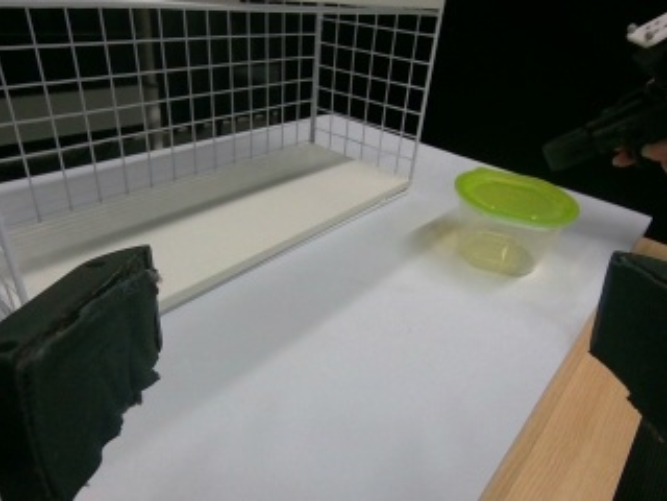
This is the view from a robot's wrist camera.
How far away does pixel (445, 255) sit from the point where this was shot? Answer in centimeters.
40.7 cm.
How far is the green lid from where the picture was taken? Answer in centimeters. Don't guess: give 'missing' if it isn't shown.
39.4 cm.
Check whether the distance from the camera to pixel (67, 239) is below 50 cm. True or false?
True.
